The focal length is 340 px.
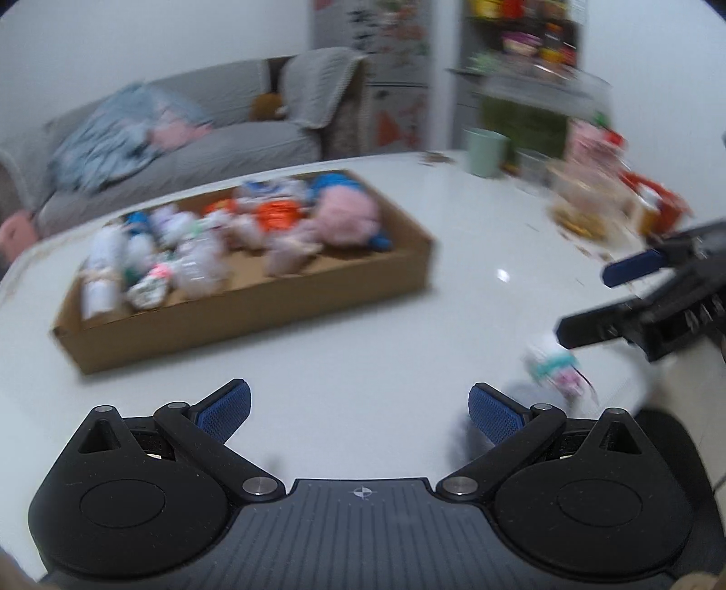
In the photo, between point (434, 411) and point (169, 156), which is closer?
point (434, 411)

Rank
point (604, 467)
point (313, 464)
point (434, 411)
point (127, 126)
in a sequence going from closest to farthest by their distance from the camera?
point (604, 467) → point (313, 464) → point (434, 411) → point (127, 126)

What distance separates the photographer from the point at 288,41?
4.497ft

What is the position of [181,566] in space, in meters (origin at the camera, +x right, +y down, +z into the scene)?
(-0.029, 0.041, 0.037)

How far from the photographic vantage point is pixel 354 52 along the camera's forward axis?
1.000m

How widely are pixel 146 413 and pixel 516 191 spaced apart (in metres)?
0.589

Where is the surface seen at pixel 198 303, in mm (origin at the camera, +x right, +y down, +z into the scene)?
(-110, -4, 210)

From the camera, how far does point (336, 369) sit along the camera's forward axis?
22.5 cm

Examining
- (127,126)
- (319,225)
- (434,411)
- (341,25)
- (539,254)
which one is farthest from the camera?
(341,25)

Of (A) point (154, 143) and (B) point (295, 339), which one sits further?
(A) point (154, 143)

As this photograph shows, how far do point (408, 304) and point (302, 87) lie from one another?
126.7cm

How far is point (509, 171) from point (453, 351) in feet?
1.706

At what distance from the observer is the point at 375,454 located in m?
0.177

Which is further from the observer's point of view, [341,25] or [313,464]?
[341,25]

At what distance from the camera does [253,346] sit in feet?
0.783

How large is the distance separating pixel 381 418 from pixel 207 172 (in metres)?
1.145

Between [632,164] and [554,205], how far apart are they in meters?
0.634

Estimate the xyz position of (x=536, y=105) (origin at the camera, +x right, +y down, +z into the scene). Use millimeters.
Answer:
(314, -368, 478)

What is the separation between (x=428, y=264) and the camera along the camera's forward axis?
27.5cm

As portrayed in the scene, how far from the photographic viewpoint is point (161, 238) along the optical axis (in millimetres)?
316

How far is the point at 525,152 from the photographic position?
0.506m

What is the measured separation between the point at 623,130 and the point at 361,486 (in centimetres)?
114.8

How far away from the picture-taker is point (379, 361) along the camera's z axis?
23.1 centimetres
